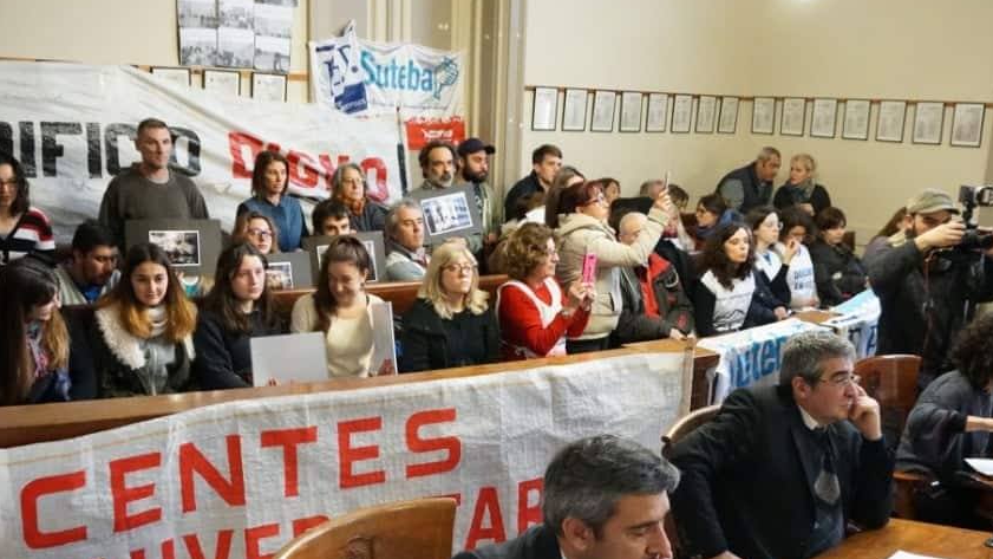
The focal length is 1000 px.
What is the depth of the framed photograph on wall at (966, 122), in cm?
761.3
